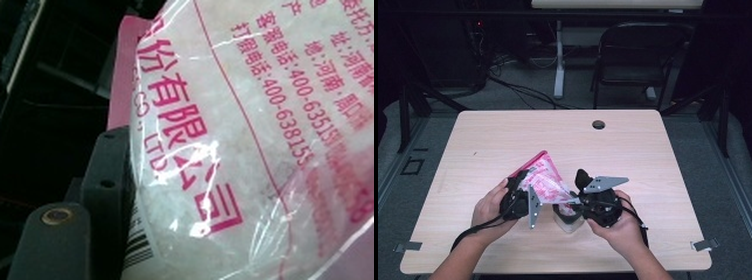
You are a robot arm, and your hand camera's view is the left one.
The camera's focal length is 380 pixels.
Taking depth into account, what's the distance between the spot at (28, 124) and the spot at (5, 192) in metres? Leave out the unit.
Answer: 0.31
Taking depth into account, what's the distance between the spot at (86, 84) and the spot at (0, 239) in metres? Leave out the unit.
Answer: 0.69
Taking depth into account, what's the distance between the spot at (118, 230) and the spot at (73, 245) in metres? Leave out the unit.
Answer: 0.02
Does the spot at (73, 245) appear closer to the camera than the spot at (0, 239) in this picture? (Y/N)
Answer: Y
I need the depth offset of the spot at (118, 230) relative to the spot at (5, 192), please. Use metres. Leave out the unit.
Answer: -1.47
